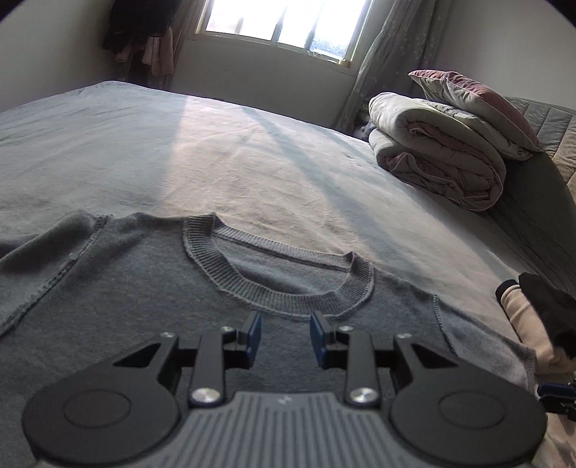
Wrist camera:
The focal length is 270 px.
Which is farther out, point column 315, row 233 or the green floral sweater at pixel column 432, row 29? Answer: Not in view.
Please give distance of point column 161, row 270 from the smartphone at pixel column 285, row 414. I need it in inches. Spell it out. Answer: Not visible.
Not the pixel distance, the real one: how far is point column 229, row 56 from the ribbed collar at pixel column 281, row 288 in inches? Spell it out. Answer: Ninety inches.
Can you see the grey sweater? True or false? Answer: True.
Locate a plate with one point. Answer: Plate not visible.
